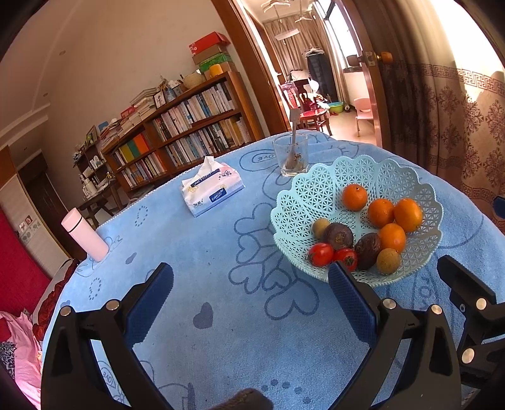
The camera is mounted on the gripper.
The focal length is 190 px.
<question>From what you can see, is the tissue pack too wide to fit between fingers opened to 10 in? Answer yes or no.</question>
<answer>No</answer>
<question>State whether the pink bottle lies to the right or left of the tissue pack as seen in the image.</question>
<answer>left</answer>
<question>In image coordinates, must the tissue pack move up or down to reach the red tomato located at 346,255?</question>
<answer>down</answer>
<question>The mint lattice basket located at 312,197 is the goal; which way does the red tomato located at 346,255 move relative to the camera: farther or closer?</question>
<answer>farther</answer>
<question>With the pink bottle as the goal, is the required motion of the mint lattice basket located at 312,197 to the left or to the right in the image?</question>
<answer>left</answer>
<question>For the red tomato located at 346,255 to end up at the tissue pack, does it shift right or left?</question>
<answer>left</answer>
<question>To reach where the red tomato located at 346,255 sits, must the tissue pack move closer to the camera or farther from the camera?</question>
<answer>closer</answer>
<question>If the robot picked up the red tomato located at 346,255 and set it down at the pink bottle, would the object move farther from the camera or closer to the camera?</question>
<answer>farther</answer>
